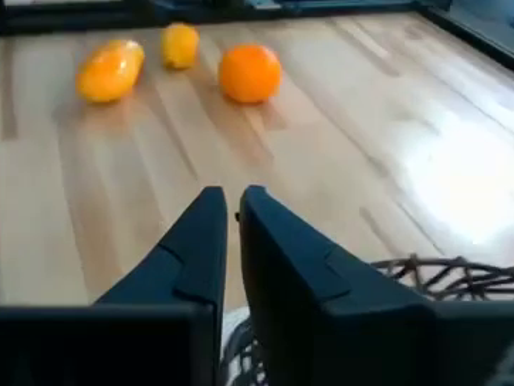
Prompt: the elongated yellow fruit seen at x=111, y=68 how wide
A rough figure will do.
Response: roughly 6 cm

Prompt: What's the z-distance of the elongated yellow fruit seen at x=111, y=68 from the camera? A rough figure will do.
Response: roughly 53 cm

